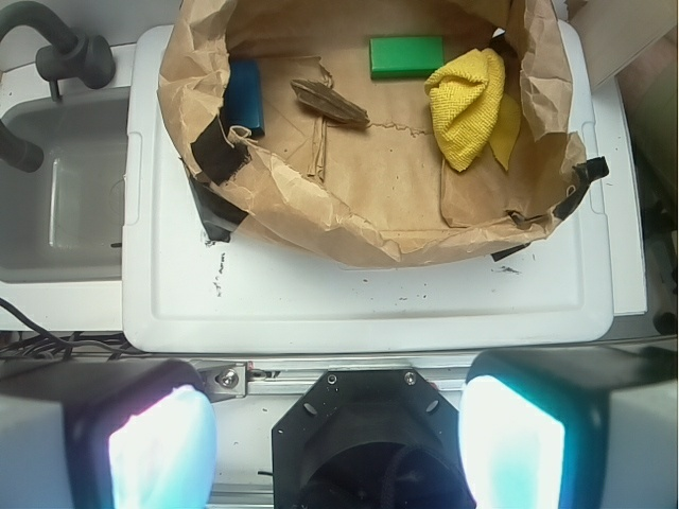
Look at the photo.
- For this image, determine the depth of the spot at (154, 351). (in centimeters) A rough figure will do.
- Depth: 29 centimeters.
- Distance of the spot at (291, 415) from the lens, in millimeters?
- About 268 millimeters.
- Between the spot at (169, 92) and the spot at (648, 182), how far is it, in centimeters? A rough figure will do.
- Roughly 40 centimeters in a straight line.
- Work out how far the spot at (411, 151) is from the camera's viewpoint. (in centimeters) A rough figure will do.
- Its depth is about 29 centimeters.
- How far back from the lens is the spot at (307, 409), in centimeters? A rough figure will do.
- The depth is 27 centimeters.
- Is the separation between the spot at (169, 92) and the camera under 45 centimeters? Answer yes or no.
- Yes
